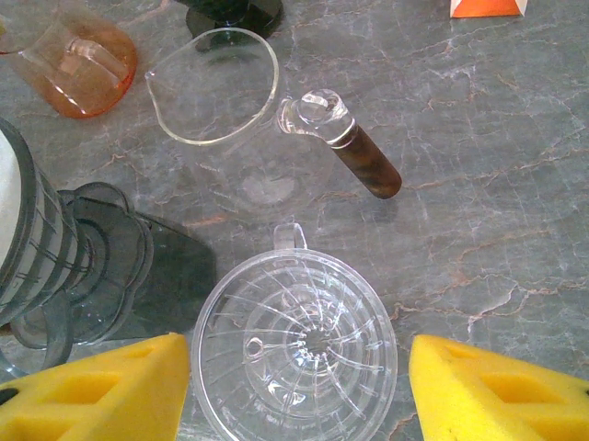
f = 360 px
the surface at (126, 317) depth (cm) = 19.6
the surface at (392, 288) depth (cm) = 25.5
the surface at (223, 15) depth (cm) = 31.9
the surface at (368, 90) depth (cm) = 30.1
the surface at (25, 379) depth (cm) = 6.8
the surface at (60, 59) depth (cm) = 30.2
